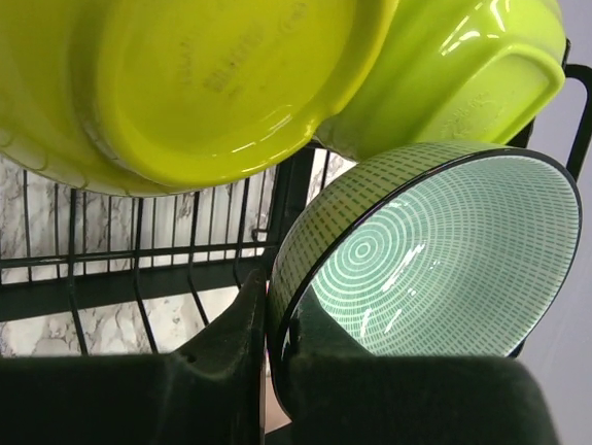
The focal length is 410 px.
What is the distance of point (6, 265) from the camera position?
0.969 feet

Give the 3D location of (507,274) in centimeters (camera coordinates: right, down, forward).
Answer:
(8.2, 2.0, 15.4)

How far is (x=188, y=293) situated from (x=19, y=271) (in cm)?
14.2

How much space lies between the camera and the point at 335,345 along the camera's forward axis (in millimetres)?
80

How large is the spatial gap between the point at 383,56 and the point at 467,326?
0.357 feet

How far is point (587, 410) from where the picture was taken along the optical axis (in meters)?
0.407

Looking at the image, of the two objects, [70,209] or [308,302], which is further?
[70,209]

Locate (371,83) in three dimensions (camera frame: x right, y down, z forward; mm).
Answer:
(25, -46, 133)

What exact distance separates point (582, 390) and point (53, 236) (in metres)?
0.527

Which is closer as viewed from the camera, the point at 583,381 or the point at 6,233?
the point at 6,233

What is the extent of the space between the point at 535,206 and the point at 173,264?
31.6cm

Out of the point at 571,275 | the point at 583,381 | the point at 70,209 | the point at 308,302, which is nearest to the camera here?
the point at 308,302

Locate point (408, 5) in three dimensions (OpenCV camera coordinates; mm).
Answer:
(33, -64, 119)

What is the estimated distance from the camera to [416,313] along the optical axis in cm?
16.9

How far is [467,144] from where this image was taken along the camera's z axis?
110mm

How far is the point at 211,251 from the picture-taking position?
401 mm

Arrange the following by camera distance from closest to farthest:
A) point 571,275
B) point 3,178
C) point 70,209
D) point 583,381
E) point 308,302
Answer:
1. point 308,302
2. point 3,178
3. point 70,209
4. point 583,381
5. point 571,275

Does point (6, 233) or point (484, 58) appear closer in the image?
point (484, 58)

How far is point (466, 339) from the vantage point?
16.0cm

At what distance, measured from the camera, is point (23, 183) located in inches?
11.38

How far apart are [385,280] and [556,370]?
15.29 inches

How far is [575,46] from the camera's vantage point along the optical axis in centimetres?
51.4

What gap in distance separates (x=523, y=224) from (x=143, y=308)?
33.0cm
